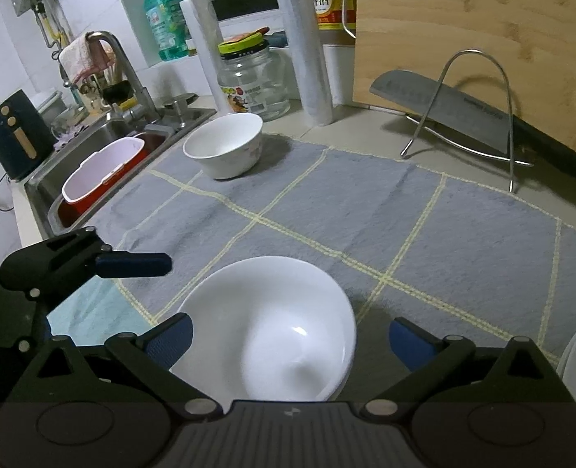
Which is nearer in depth, the spot at <436, 281> or the spot at <224, 270>?
The spot at <224, 270>
please estimate depth for the spot at <412, 273>
Answer in centimeters.
Roughly 25.0 centimetres
Pick the farther one: the spot at <318, 262> or the spot at <261, 197>.
The spot at <261, 197>
i need the depth for the spot at <548, 238>
Answer in centimeters.
Roughly 23.1 centimetres
Under 3 centimetres from the camera, the spot at <136, 417>?
No
